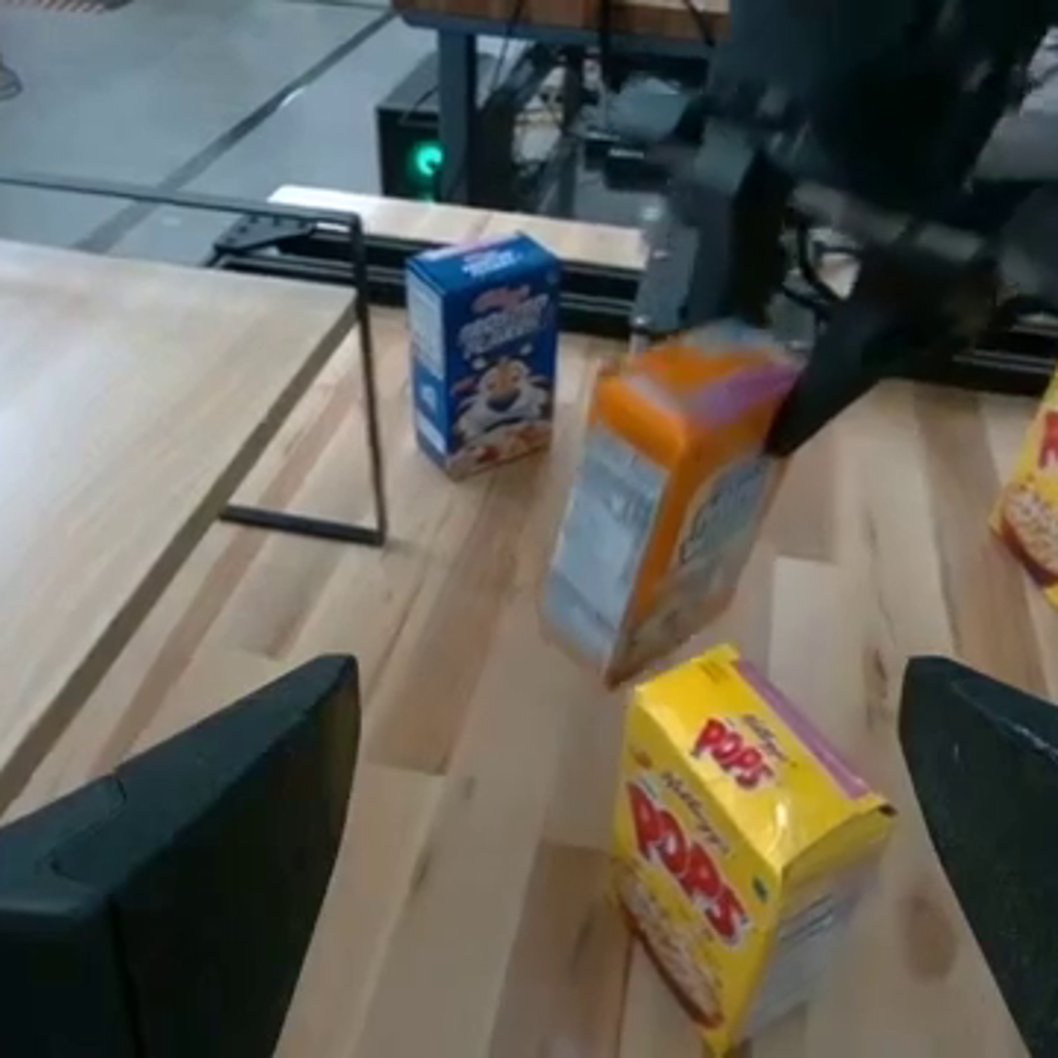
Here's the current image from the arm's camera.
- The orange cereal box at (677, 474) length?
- I make the orange cereal box at (677, 474) about 0.131 m.
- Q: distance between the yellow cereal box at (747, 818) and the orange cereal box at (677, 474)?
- approx 0.100 m
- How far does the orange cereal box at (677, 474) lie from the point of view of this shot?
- It's about 0.285 m away.
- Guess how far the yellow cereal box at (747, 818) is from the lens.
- It's roughly 0.254 m from the lens.
